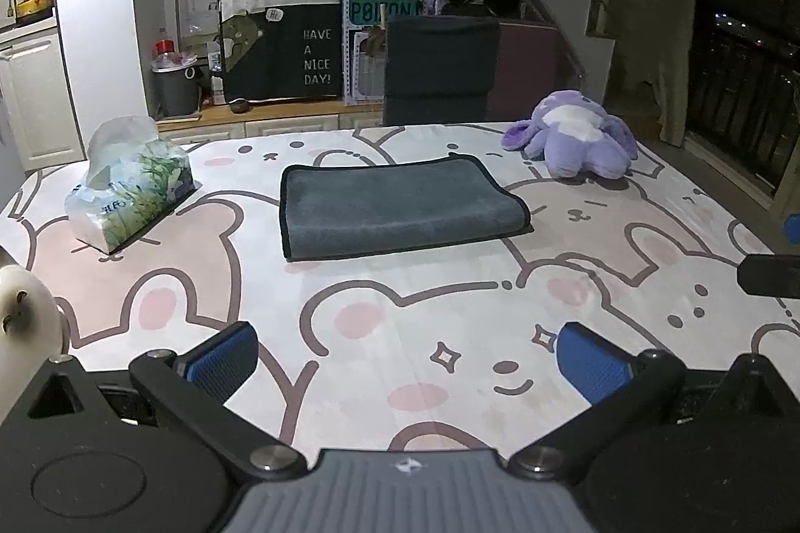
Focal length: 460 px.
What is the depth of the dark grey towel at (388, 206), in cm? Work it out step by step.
Real size ~ 30.0 cm
Edges: (278, 215), (519, 197)
Size in pixels = sqrt((519 - 278)**2 + (215 - 197)**2) = 242 px
Distance = focal length * real size / size in pixels = 460 * 30.0 / 242 = 57.0 cm
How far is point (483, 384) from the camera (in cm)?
37.0
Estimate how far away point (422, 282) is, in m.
0.47
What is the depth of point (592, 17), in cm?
227.0
